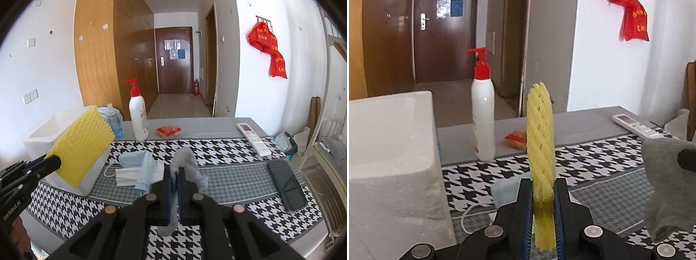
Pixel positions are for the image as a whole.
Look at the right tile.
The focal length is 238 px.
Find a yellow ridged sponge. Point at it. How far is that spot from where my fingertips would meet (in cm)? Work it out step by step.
Where the fingertips would meet: at (541, 185), depth ≈ 13.1 cm
Yellow ridged sponge: at (540, 149), depth ≈ 12.6 cm
Forward = object depth - fingertip depth = 12.6 - 13.1 = -0.5 cm
Right of the fingertips ≈ 0.0 cm
Down from the fingertips ≈ -2.1 cm
Distance = √(forward² + right² + down²) = √((-0.5)² + 0.0² + (-2.1)²) = 2.2 cm
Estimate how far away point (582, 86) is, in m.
1.566
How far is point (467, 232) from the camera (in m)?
0.267
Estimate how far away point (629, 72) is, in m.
1.680
